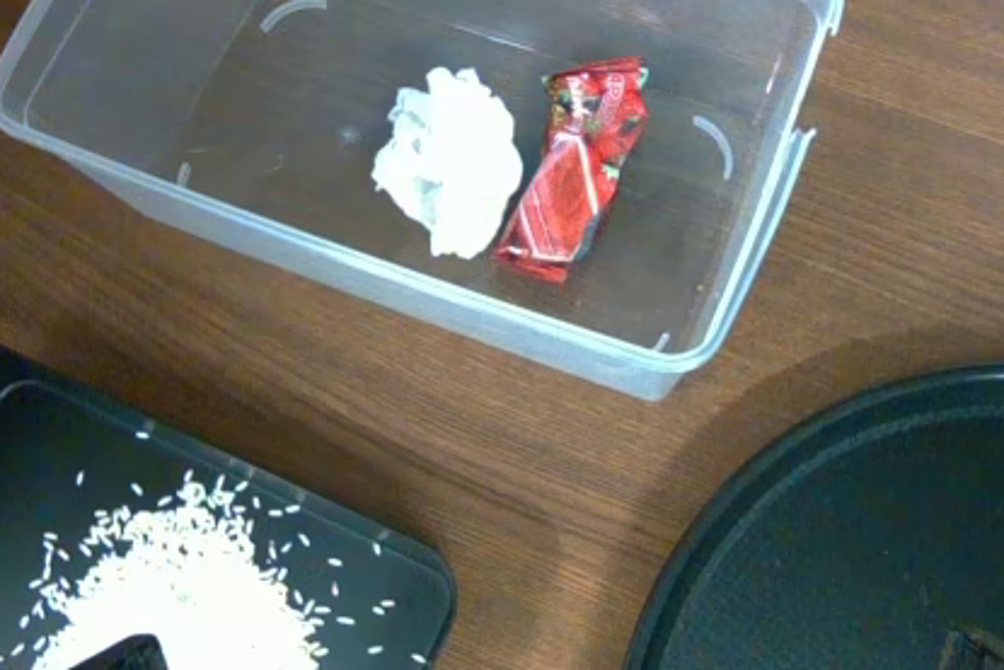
Edge to edge, the tissue seen at (448, 160) spans 2.7 inches.
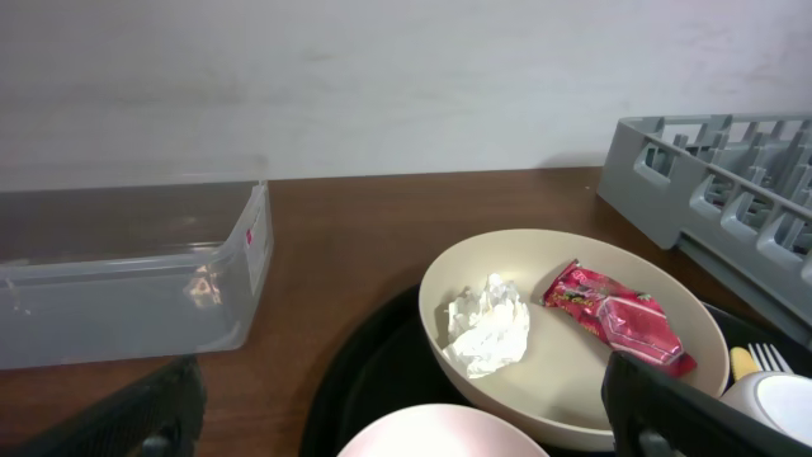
Edge to edge, the red snack wrapper seen at (615, 311) spans 1.9 inches.
